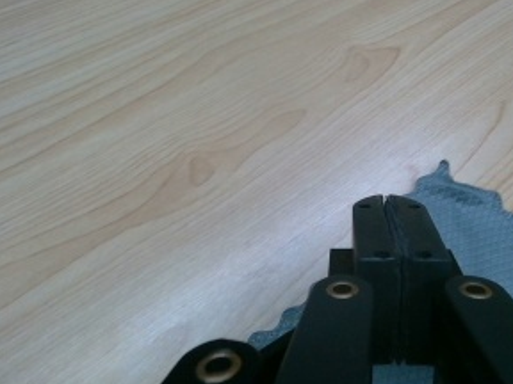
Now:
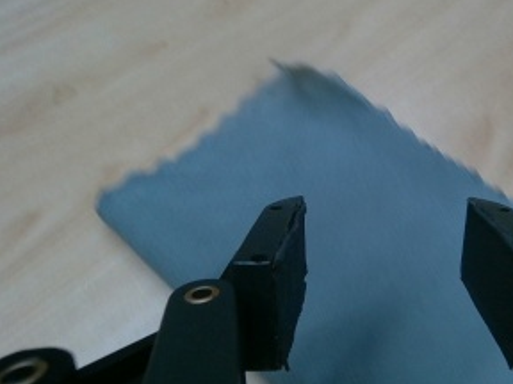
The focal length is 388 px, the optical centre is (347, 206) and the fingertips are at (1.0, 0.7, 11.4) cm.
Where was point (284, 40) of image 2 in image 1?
[432, 118]
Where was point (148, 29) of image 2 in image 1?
[283, 90]
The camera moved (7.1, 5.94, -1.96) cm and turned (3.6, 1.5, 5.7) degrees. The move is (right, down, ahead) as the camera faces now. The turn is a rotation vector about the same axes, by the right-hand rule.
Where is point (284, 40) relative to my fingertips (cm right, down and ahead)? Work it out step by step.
Same point in image 1: (432, 118)
Lens distortion: small
Without the rotation = (432, 118) rotated by (-3.6, -1.5, -5.7) degrees = (413, 136)
Disparity in x = 413 - 284 = 129 px
Pixels from centre = 413 - 347 = 66 px
Depth = (focal length * move right - pixels from centre * move ahead) / disparity = (388 * 7.1 - 66 * (-1.96)) / 129 = (2754.8 - (-129.36)) / 129 = 2884.16 / 129 = 22.4 cm
Right of the camera ≈ -3.7 cm
Down from the camera ≈ -9.7 cm
From the fingertips = (right, down, depth) - fingertips = (-3.7, -9.7, 22.4) - (1.0, 0.7, 11.4) = (-4.7, -10.4, 11.0) cm
Between the fingers? no
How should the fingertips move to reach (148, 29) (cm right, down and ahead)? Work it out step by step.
Same point in image 1: (283, 90)
Lens distortion: small
Without the rotation = (283, 90) rotated by (-3.6, -1.5, -5.7) degrees = (264, 123)
Disparity in x = 264 - 148 = 116 px
Pixels from centre = 264 - 347 = -83 px
Depth = (focal length * move right - pixels from centre * move ahead) / disparity = (388 * 7.1 - (-83) * (-1.96)) / 116 = (2754.8 - 162.68) / 116 = 2592.12 / 116 = 22.3 cm
Right of the camera ≈ -11.6 cm
Down from the camera ≈ -10.3 cm
From the fingertips = (right, down, depth) - fingertips = (-11.6, -10.3, 22.3) - (1.0, 0.7, 11.4) = (-12.6, -11.0, 10.9) cm
Between the fingers? no
